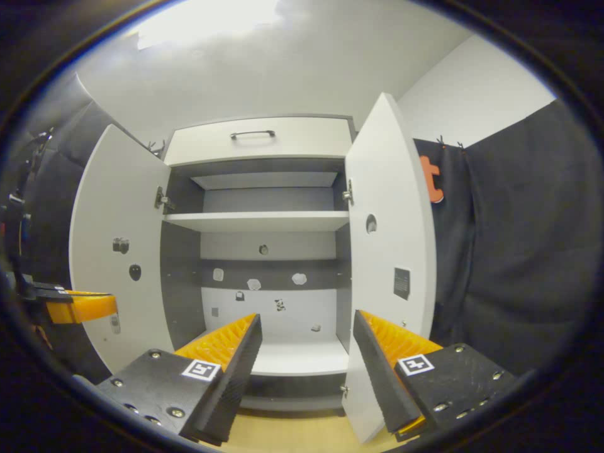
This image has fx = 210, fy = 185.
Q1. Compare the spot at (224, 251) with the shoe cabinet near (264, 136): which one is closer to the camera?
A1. the shoe cabinet near (264, 136)

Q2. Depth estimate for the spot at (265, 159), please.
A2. 16.6 inches from the camera.

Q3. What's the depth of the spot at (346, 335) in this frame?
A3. Its depth is about 20.5 inches.

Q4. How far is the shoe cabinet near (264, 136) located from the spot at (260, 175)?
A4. My estimate is 5.7 inches.

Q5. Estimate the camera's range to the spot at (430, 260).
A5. Its depth is about 7.0 inches.

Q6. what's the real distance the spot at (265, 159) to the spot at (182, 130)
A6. Best guess: 10.7 inches.

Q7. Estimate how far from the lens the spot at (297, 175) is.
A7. About 21.4 inches from the camera.

